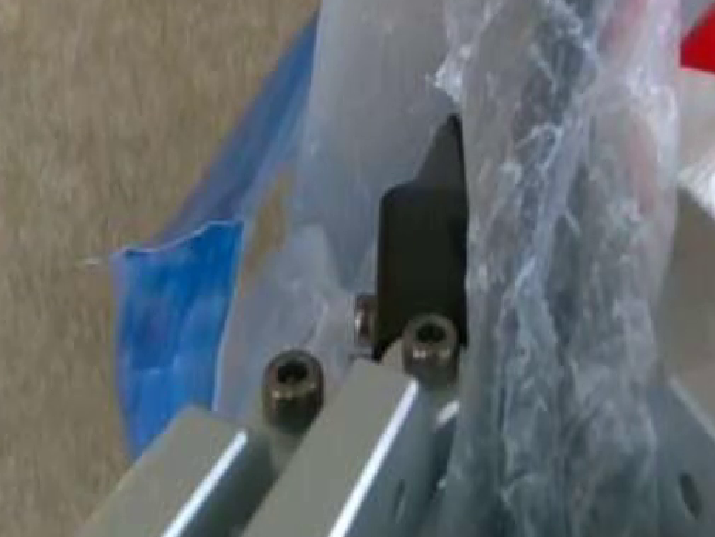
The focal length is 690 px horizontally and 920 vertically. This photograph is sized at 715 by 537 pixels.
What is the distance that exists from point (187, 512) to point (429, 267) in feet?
0.165

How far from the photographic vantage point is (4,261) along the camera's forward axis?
0.416 meters

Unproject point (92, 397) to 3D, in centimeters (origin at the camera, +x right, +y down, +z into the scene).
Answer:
(-15.0, 5.4, 41.3)

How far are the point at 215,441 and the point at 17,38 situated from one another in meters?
0.410

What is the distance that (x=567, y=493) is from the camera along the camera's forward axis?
0.097m

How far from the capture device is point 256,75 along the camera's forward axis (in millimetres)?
443

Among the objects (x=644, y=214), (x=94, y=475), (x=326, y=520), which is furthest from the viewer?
(x=94, y=475)

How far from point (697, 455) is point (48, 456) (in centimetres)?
39.2

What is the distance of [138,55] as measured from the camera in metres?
0.437

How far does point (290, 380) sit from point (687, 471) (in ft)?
0.177

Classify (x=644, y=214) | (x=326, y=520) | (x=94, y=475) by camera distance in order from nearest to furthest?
(x=326, y=520) < (x=644, y=214) < (x=94, y=475)

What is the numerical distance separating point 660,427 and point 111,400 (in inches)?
14.58

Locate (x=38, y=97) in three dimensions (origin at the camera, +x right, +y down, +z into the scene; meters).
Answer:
(-0.193, -0.079, 0.428)

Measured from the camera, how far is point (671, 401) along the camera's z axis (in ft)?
0.291

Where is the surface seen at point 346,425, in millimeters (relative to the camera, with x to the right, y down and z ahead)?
(-1, 14, 87)

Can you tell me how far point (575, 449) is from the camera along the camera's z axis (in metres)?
0.097

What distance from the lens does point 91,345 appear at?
1.364 feet

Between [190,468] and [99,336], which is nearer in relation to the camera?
[190,468]

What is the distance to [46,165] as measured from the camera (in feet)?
1.391

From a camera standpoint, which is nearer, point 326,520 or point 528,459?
point 326,520

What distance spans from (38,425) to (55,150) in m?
0.120

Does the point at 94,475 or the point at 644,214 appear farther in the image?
the point at 94,475

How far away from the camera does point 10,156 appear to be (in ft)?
1.385
